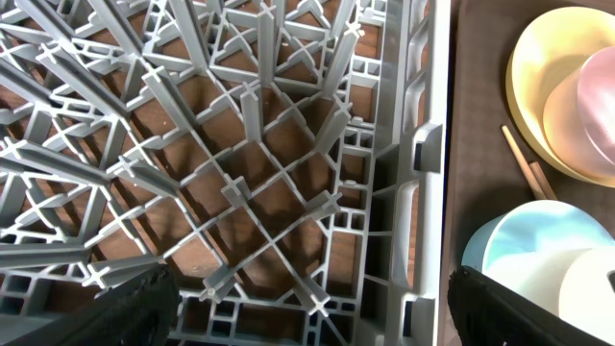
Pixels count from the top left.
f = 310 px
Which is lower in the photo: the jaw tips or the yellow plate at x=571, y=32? the jaw tips
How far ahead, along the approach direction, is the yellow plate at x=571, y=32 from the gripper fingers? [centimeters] 27.5 cm
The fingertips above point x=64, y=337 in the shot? yes
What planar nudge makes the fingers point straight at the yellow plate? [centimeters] 26.5 cm right; 6.3 cm up
